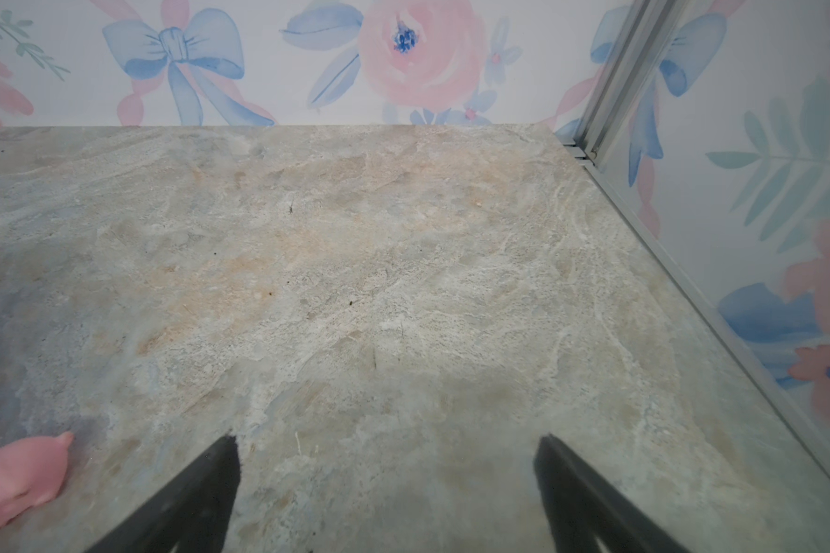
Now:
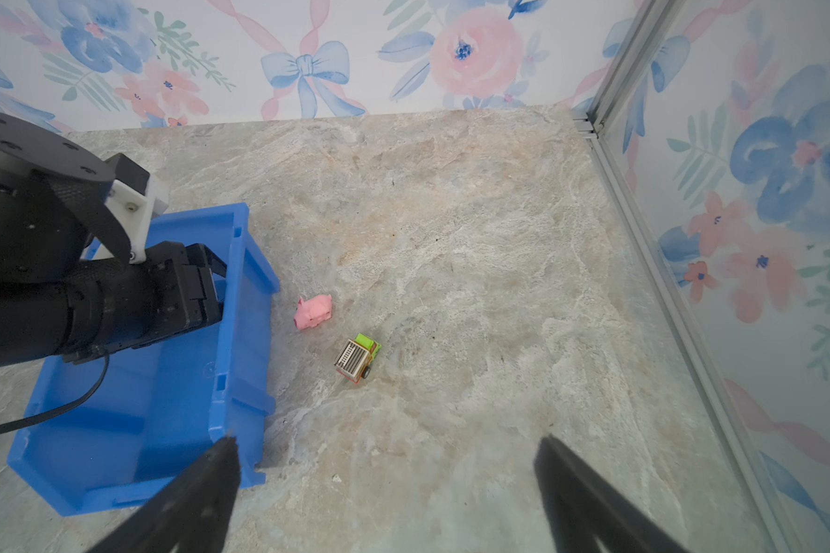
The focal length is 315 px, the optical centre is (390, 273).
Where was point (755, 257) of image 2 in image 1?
out of view
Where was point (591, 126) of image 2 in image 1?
[582, 152]
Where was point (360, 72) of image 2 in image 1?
[259, 61]
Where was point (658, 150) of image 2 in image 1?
[691, 173]
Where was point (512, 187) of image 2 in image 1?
[484, 219]
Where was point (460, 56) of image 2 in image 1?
[401, 46]
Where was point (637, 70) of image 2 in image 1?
[639, 76]
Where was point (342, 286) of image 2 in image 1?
[127, 405]
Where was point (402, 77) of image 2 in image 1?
[322, 74]
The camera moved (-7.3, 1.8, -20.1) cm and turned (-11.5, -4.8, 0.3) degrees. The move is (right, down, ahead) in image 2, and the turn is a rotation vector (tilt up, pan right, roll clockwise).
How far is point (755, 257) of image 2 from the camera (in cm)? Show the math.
In image 1: out of view, so can't triangulate
Depth by eye ~ 33.8 cm
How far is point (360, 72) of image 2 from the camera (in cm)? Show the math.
In image 1: (259, 61)
Lens distortion: small, but non-square pixels can throw off triangulation
Depth by eye ~ 51.7 cm
